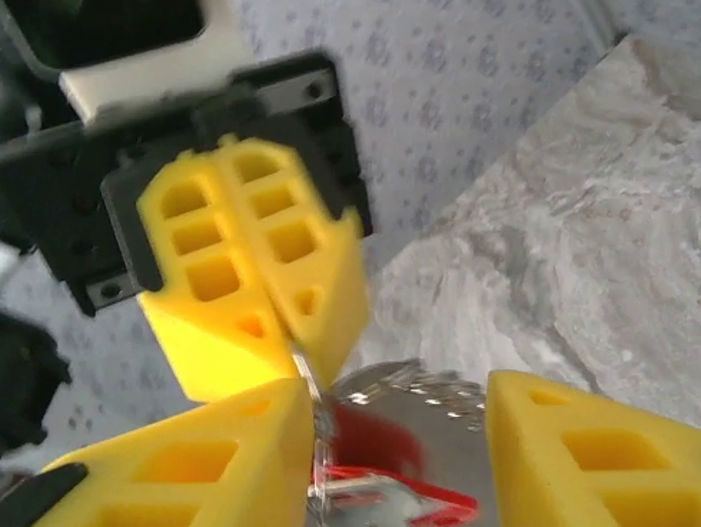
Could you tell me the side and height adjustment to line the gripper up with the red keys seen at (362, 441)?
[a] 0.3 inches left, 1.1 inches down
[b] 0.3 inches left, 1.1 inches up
a
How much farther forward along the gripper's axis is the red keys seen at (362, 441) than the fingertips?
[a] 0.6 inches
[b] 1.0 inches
a
